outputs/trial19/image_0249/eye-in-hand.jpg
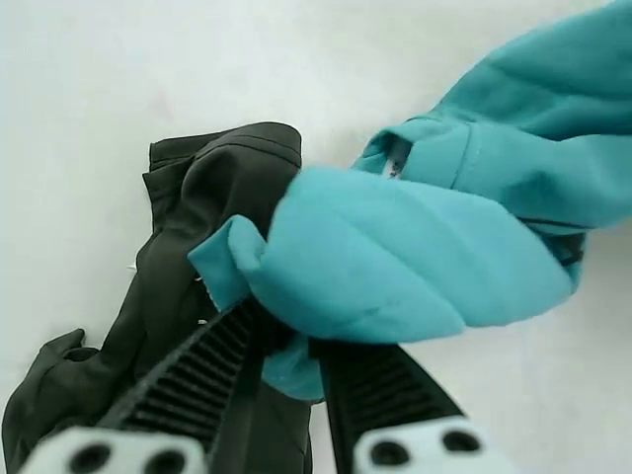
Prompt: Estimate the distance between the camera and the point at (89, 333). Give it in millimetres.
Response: The depth of the point at (89, 333) is 313 mm.

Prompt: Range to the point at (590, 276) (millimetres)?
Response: Seen from the camera, the point at (590, 276) lies at a depth of 220 mm.

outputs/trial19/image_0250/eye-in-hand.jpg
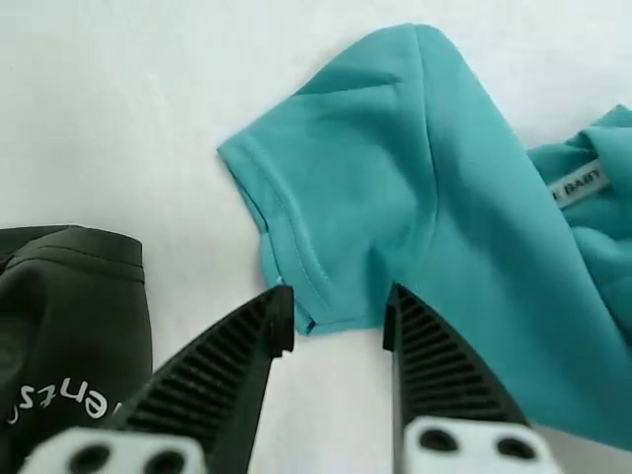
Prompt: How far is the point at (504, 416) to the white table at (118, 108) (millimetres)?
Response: distance from the point at (504, 416) to the white table at (118, 108) is roughly 216 mm

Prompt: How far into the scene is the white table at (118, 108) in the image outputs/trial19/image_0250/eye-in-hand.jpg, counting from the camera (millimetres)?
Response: The distance from the camera to the white table at (118, 108) in the image outputs/trial19/image_0250/eye-in-hand.jpg is 222 mm.

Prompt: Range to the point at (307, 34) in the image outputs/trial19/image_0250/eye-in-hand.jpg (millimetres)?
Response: The point at (307, 34) in the image outputs/trial19/image_0250/eye-in-hand.jpg has a depth from the camera of 207 mm.

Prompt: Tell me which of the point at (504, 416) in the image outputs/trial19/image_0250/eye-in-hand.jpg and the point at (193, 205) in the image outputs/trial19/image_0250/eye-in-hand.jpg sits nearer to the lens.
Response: Comparing how far the point at (504, 416) in the image outputs/trial19/image_0250/eye-in-hand.jpg and the point at (193, 205) in the image outputs/trial19/image_0250/eye-in-hand.jpg are from the camera, the nearer is the point at (504, 416) in the image outputs/trial19/image_0250/eye-in-hand.jpg.

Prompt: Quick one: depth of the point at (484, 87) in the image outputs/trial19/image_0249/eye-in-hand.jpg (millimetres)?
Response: The z-distance from the camera to the point at (484, 87) in the image outputs/trial19/image_0249/eye-in-hand.jpg is 191 mm.

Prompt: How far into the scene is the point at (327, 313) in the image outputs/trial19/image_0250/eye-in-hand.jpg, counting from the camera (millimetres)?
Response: The depth of the point at (327, 313) in the image outputs/trial19/image_0250/eye-in-hand.jpg is 199 mm.

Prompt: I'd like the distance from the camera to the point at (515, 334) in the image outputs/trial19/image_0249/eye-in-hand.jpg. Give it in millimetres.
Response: Measured from the camera, the point at (515, 334) in the image outputs/trial19/image_0249/eye-in-hand.jpg is 230 mm away.

